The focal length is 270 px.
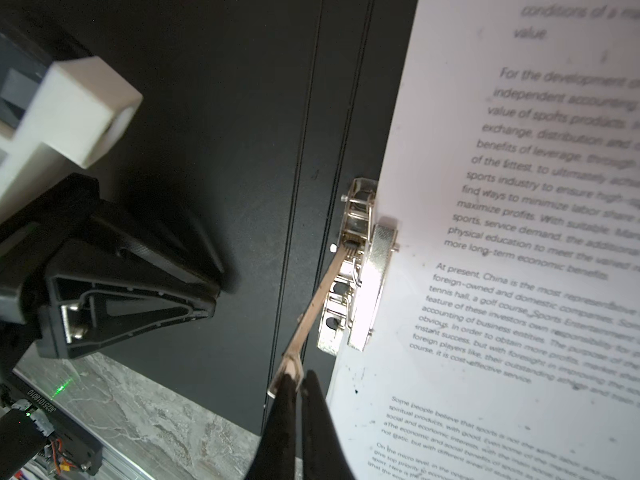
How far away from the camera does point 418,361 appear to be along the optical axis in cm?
14.9

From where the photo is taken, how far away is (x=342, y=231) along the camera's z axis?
13.4 cm

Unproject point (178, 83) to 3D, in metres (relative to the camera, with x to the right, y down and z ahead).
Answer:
(-0.074, -0.076, 0.131)

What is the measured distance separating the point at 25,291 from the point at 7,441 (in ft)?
1.193

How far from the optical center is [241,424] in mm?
215

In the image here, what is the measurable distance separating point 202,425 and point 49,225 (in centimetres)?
20.5

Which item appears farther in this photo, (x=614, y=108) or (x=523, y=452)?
(x=523, y=452)

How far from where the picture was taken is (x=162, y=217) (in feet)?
0.536

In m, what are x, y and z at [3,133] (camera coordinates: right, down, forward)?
(-0.108, -0.034, 0.081)

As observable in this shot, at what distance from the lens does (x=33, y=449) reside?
11.65 inches

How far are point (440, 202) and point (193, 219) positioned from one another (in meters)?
0.134

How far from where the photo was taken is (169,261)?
146 millimetres

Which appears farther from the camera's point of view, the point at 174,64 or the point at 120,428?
the point at 120,428

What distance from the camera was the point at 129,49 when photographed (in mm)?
131

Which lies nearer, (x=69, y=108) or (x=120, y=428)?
(x=69, y=108)

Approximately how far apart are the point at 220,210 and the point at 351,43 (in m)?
0.100

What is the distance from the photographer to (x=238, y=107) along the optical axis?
12.8 cm
